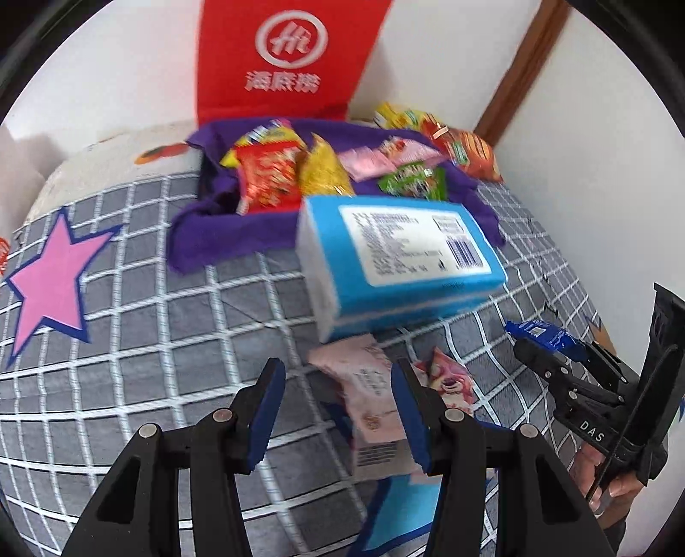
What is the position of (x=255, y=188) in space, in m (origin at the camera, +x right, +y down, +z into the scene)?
(-0.063, -0.082, 0.182)

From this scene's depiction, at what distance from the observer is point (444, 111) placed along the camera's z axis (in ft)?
1.608

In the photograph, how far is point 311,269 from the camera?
0.582ft

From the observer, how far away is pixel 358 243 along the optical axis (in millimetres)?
157

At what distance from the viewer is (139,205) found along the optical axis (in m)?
0.197

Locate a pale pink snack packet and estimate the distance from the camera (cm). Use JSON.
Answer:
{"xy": [364, 377], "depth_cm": 14.2}

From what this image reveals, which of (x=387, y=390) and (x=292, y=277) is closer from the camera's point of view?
(x=387, y=390)

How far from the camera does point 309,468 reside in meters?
0.130

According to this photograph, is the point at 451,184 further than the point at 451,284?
Yes

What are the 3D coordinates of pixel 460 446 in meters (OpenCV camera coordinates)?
(0.034, 0.042, 0.059)

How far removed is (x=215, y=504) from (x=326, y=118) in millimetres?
424

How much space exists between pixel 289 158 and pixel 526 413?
1.012ft

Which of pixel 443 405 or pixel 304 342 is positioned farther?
pixel 304 342

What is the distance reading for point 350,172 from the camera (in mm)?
286

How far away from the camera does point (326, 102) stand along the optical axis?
0.301 m

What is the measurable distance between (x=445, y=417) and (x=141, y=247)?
0.797ft

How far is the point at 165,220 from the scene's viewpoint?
197mm

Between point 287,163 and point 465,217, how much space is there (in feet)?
0.529
